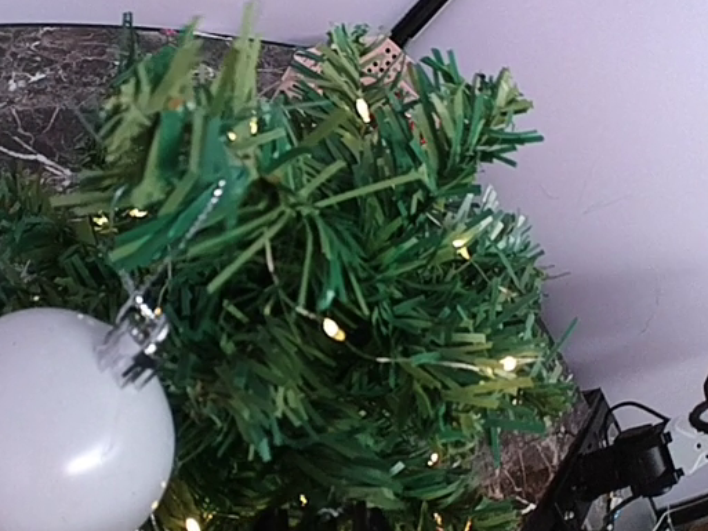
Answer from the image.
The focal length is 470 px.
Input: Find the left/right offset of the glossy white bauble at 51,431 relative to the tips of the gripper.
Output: 1.7 inches to the left
